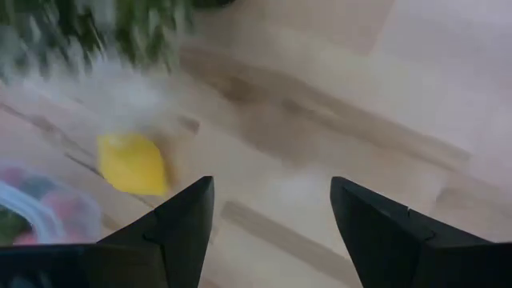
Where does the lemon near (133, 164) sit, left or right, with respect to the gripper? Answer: left
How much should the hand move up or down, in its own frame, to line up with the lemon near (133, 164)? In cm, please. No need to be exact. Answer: 3 cm down
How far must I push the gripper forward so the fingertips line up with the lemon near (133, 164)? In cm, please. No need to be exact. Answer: 9 cm
